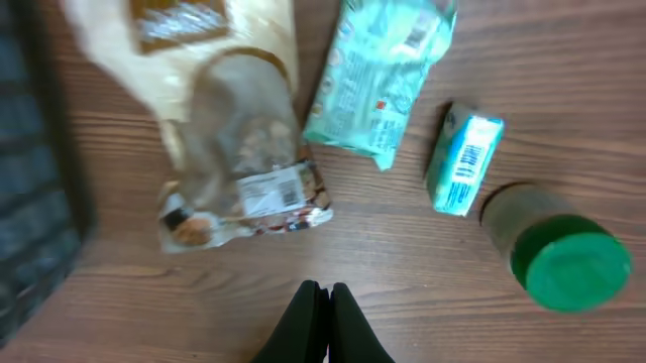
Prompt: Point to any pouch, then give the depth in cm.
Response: (384, 75), 23.0 cm

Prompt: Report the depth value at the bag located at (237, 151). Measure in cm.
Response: 24.7 cm.

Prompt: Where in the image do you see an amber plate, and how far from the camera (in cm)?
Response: Not in view.

